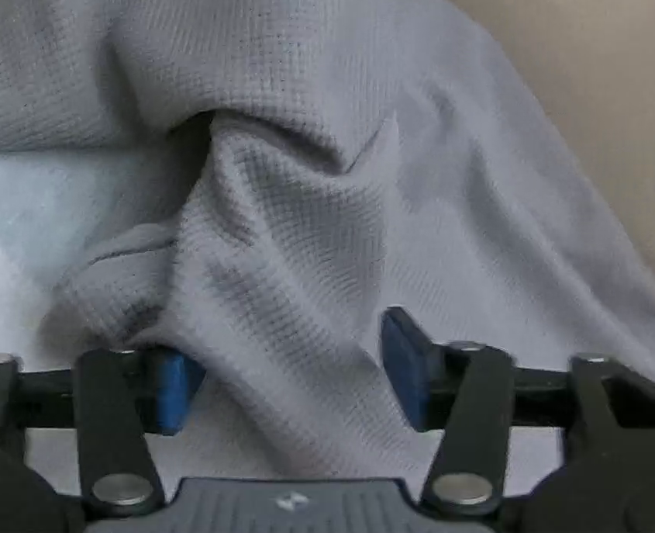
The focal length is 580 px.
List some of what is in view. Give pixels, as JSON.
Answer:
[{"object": "grey waffle-knit garment", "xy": [251, 33]}]

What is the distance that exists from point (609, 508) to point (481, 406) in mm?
31

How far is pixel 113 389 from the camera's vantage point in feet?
0.292

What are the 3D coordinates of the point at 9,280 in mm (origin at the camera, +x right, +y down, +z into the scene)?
(-81, 5, 132)

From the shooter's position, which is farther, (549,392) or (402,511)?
(549,392)

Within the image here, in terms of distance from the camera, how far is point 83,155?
0.164 metres

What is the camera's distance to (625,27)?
313mm

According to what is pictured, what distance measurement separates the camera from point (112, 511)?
6.1 cm

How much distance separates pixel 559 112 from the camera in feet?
1.219

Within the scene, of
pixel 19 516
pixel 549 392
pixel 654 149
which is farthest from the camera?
pixel 654 149

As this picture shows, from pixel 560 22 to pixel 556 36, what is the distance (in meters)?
0.010

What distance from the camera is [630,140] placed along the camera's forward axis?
1.189 ft

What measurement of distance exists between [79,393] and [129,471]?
0.077ft

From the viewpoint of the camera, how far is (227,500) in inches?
2.52

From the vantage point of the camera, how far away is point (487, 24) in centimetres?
35.0

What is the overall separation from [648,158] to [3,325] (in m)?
0.403

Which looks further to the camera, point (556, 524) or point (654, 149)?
point (654, 149)

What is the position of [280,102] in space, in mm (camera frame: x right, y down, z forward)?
(-12, -41, 140)
